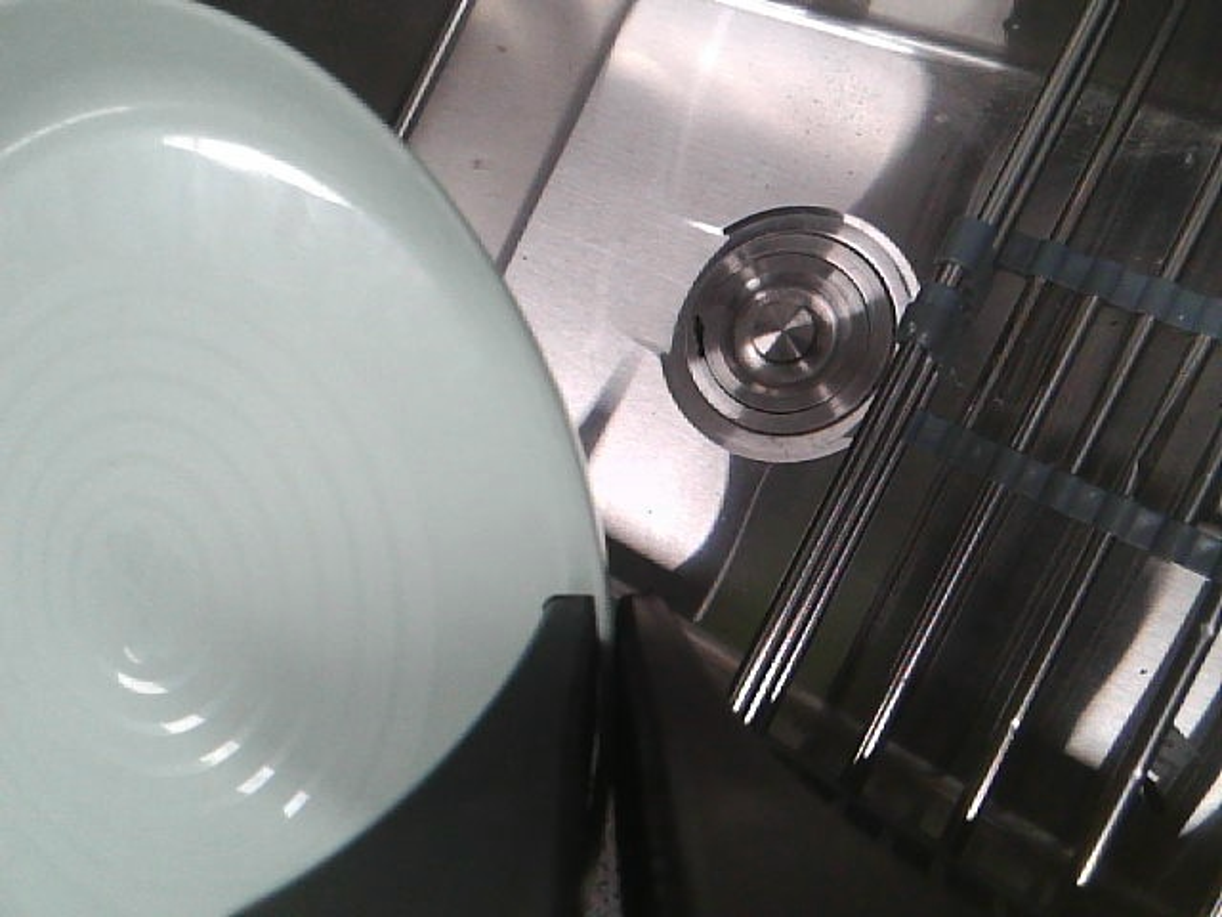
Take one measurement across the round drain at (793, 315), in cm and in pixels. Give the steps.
Actual size ~ 14.0 cm
Edges: (729, 450), (842, 214)
Size in the image = sqrt((842 - 729)**2 + (450 - 214)**2) = 262 px
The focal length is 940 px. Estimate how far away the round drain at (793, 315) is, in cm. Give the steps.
Distance from the camera = focal length * actual size / size in the image = 940 * 14.0 / 262 = 50.2 cm
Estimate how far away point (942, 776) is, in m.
0.426
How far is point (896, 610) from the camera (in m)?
0.443
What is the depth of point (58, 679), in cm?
15.5
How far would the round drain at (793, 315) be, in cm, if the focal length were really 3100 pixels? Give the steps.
Distance from the camera = focal length * actual size / size in the image = 3100 * 14.0 / 262 = 165.6 cm
